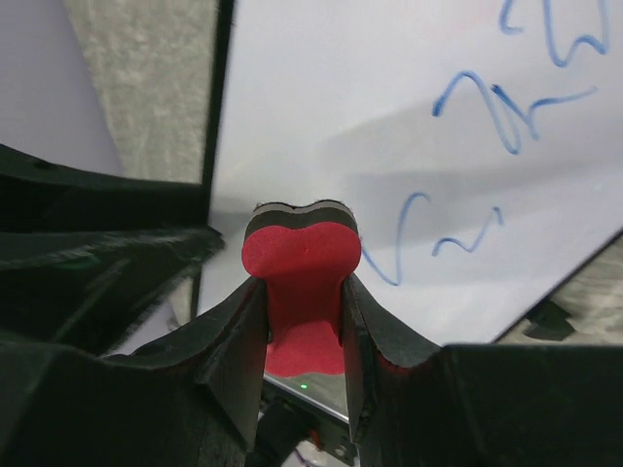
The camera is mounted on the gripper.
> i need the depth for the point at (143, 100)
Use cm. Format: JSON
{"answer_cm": 44.7}
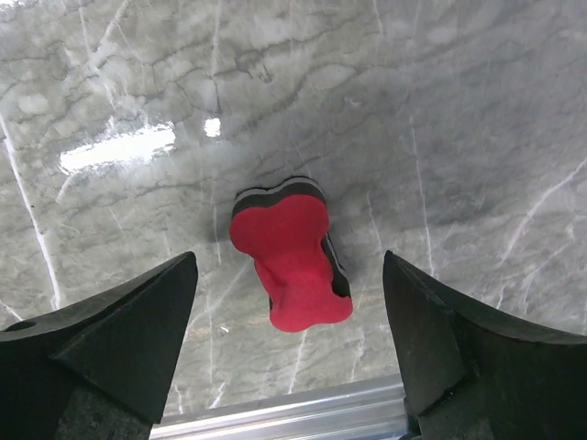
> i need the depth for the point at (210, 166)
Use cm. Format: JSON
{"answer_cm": 14.2}
